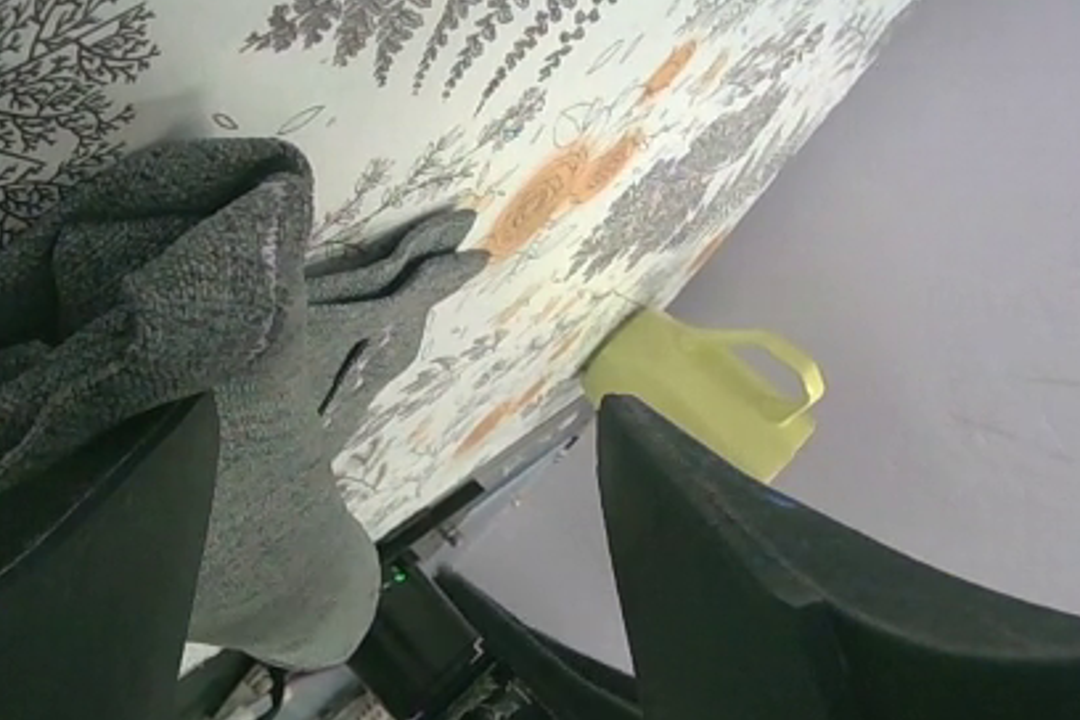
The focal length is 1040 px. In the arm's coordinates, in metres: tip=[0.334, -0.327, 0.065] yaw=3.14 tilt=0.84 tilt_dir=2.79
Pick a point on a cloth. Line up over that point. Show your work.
Cloth: pixel (157, 289)
Spot straight below the gripper: (307, 323)
Gap right in the picture ≈ -0.016 m
Gap up in the picture ≈ 0.030 m
Picture right, in the arm's axes = (cos(yaw), sin(yaw)) = (cos(3.14), sin(3.14)) = (-1.000, 0.002)
Picture up, in the arm's axes = (-sin(yaw), cos(yaw)) = (-0.002, -1.000)
Move = gap right × picture right + gap up × picture up = -0.016 × (-1.000, 0.002) + 0.030 × (-0.002, -1.000) = (0.016, -0.030) m
Target = tip + move = (0.334, -0.327) + (0.016, -0.030) = (0.350, -0.357) m
Length of the move = √(0.016² + (-0.030)²) = 0.034 m
Lined up already (within 0.02 m)? 0.034 ≥ 0.02, so no
